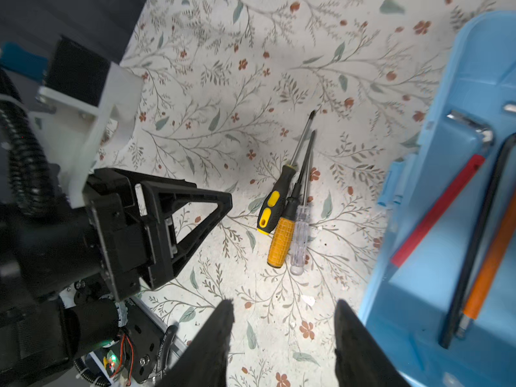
Quick check: is the black hex key seen at (x=484, y=219) to the left of the end effector? (yes/no) No
Would you say the red-sleeved hex key seen at (x=438, y=207) sits to the right of the claw? (yes/no) Yes
Out of reach or not: with a 10 centimeters straight-line reach from the fingertips, is the orange-sleeved hex key seen at (x=508, y=217) out of reach? (yes/no) Yes
